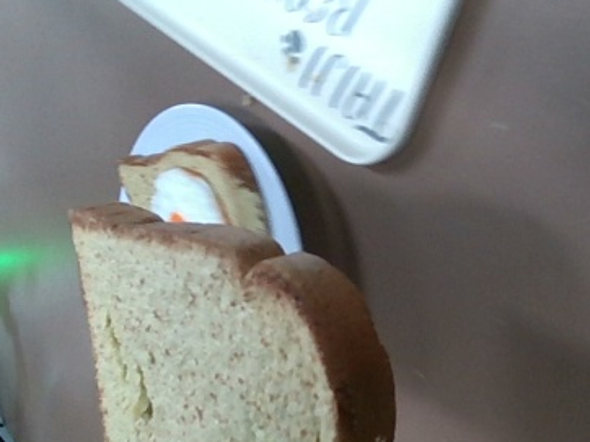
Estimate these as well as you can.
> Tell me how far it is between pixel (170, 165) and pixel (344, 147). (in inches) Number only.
5.0
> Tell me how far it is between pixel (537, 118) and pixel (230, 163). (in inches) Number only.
7.2
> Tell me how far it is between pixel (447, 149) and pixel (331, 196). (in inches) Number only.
3.5
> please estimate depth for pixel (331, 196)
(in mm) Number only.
392
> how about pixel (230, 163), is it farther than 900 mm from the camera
nope
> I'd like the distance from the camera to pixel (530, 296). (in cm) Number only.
29.5
